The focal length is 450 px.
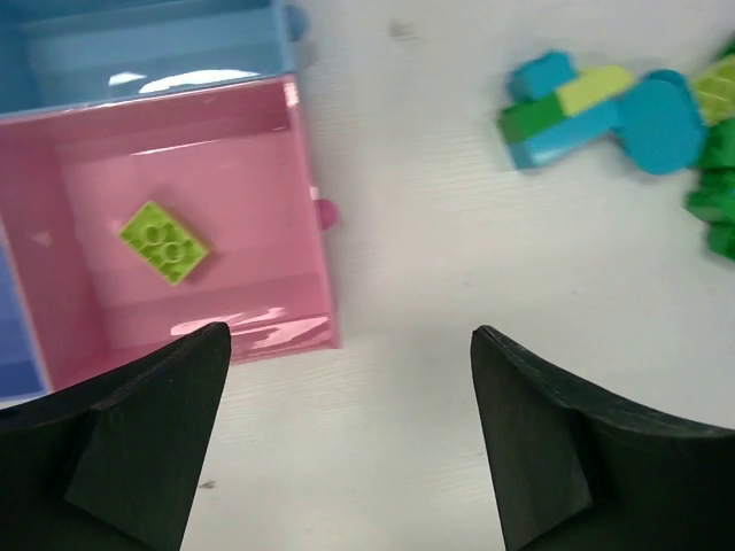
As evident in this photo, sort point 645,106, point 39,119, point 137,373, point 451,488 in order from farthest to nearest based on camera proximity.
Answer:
point 451,488, point 645,106, point 39,119, point 137,373

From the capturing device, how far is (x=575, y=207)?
0.323m

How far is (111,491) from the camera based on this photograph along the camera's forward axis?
0.270 feet

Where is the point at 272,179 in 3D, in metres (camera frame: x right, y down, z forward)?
(-0.060, -0.069, 0.301)

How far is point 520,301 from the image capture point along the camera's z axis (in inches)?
13.10

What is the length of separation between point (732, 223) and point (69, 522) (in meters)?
0.396

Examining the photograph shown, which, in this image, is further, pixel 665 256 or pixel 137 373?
pixel 665 256

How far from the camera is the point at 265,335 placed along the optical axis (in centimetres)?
30.9

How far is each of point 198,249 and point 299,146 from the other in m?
0.105

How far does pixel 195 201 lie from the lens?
0.982 feet

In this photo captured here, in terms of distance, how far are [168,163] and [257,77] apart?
0.105 m

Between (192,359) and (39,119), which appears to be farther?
(39,119)

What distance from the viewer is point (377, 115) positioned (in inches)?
11.89

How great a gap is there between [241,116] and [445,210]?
0.150 m

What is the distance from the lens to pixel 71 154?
287 mm

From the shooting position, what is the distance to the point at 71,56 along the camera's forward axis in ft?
0.911

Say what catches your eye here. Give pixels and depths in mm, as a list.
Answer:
- narrow light-blue tray (151,59): 281 mm
- pink tray (311,288): 316 mm

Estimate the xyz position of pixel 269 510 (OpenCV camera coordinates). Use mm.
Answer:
(-73, 179, 350)
